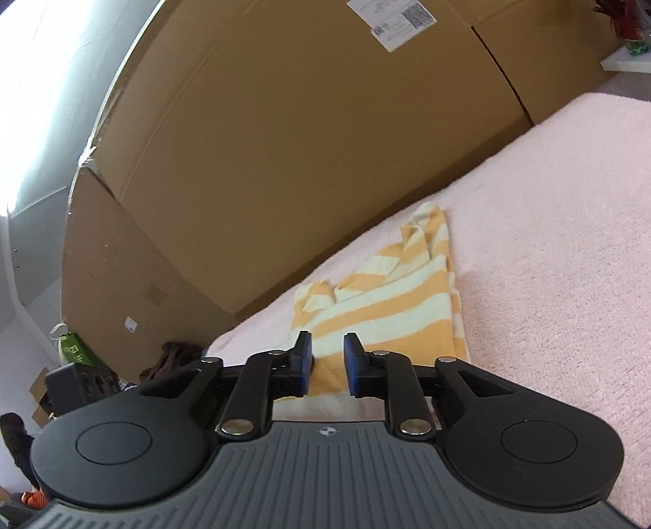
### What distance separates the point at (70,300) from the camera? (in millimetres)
I'd estimate 846 mm.

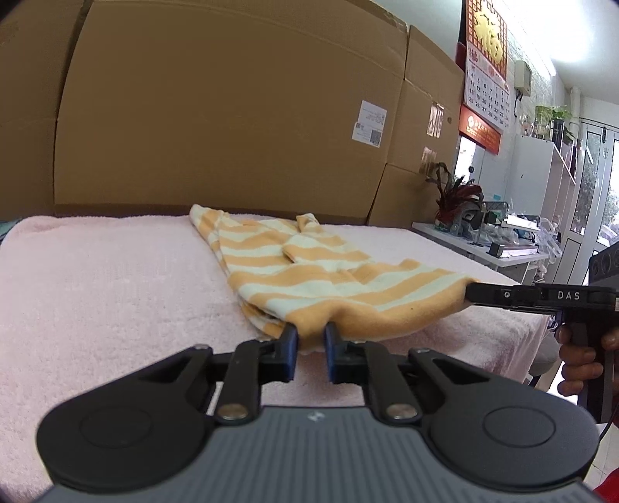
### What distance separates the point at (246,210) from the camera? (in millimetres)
I'd estimate 517 mm.

